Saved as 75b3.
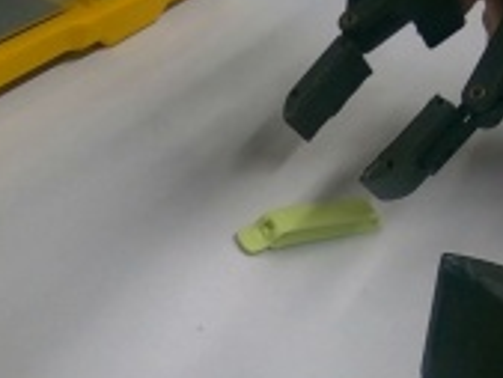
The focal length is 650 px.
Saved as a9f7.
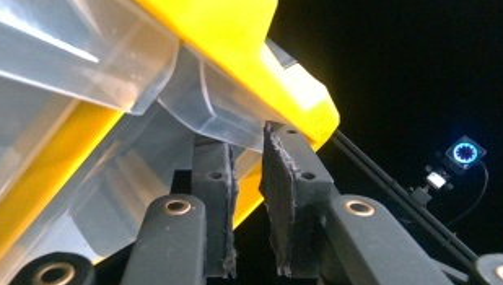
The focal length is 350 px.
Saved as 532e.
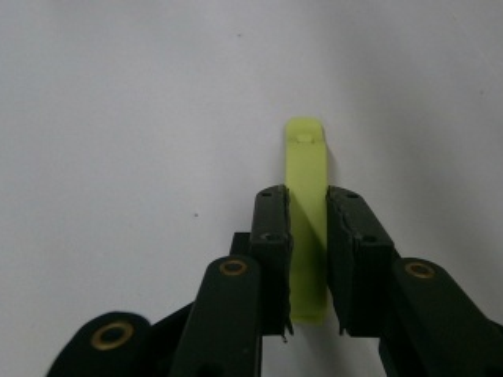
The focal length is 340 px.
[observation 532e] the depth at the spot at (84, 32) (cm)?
about 14.2 cm
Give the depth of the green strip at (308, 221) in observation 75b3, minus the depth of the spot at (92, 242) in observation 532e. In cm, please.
16.1 cm
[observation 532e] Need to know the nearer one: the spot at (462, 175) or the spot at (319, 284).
the spot at (319, 284)
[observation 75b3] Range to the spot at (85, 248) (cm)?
about 25.0 cm
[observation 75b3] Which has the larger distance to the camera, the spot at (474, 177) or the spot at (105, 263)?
the spot at (474, 177)
